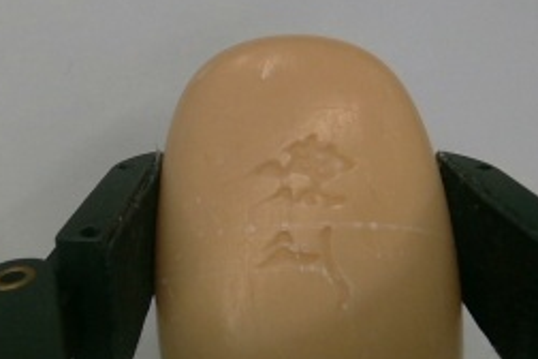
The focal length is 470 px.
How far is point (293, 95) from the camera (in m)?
0.085
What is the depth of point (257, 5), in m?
0.224
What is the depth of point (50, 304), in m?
0.060
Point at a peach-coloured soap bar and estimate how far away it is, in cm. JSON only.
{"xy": [308, 291], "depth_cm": 7.2}
